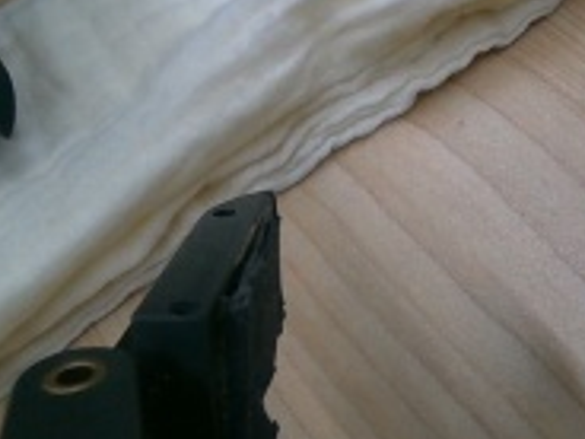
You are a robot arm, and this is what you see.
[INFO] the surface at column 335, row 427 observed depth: 119 millimetres.
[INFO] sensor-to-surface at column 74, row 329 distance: 118 millimetres.
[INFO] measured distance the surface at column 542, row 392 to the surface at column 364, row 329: 33 millimetres.
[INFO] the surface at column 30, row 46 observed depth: 149 millimetres.
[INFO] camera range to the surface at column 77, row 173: 131 millimetres.
